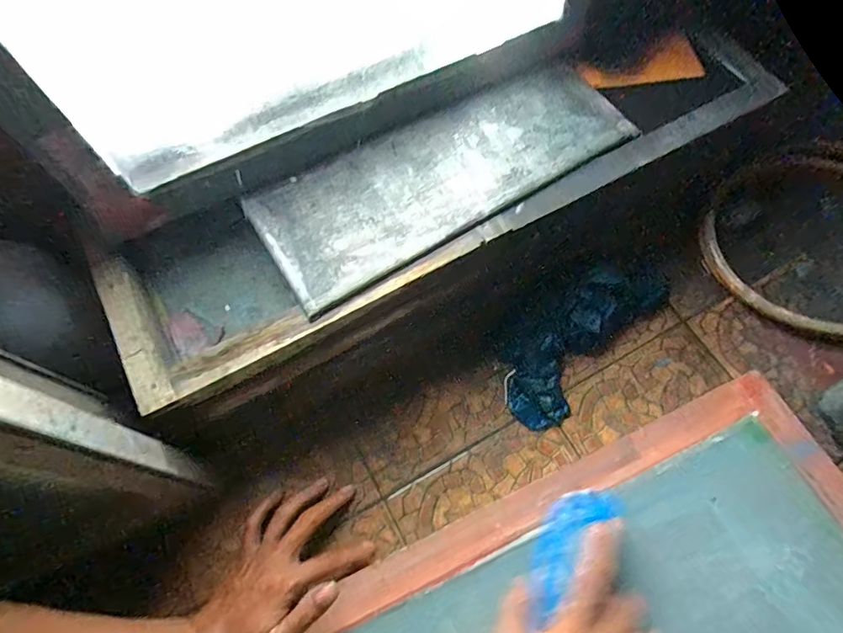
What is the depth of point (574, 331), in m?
0.520
